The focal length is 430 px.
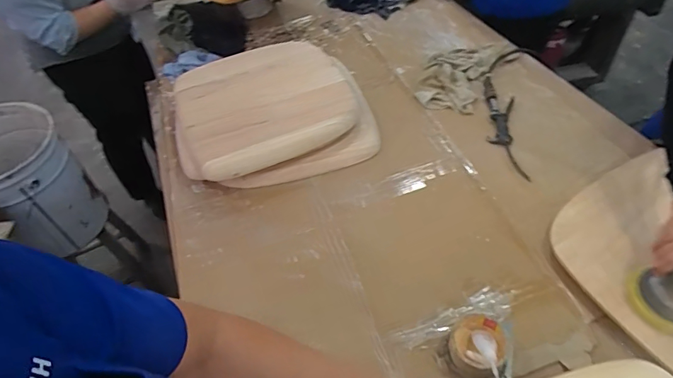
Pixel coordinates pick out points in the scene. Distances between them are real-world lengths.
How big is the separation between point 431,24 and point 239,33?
0.626 metres

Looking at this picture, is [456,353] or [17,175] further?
[17,175]

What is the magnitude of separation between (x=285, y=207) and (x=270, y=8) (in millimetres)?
909

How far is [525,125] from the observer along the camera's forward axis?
1.005m

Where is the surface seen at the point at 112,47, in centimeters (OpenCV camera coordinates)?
(-77.2, -48.7, 149.5)

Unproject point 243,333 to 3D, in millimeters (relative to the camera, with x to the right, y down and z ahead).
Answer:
(-89, 138, 414)

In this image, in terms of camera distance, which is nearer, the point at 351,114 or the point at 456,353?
the point at 456,353

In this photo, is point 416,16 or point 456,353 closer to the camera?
point 456,353

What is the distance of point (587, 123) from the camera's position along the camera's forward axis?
3.300ft

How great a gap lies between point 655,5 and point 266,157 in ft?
5.889

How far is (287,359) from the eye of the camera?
418mm

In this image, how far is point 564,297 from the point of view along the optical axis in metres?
0.723

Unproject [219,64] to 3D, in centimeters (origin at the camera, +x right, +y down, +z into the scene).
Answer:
(-32.2, -34.3, 119.7)

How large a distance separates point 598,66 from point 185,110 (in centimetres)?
203.7

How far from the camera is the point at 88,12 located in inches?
53.12

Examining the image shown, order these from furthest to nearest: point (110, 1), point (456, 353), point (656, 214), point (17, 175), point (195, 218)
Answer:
point (110, 1) → point (17, 175) → point (195, 218) → point (656, 214) → point (456, 353)

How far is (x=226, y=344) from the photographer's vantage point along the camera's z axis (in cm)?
40.3

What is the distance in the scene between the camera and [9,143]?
1287mm

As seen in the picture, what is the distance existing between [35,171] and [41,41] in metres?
0.429

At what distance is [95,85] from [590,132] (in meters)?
1.577

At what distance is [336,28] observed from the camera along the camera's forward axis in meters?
1.424

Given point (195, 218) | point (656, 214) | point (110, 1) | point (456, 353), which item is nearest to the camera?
point (456, 353)

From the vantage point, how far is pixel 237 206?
37.10 inches
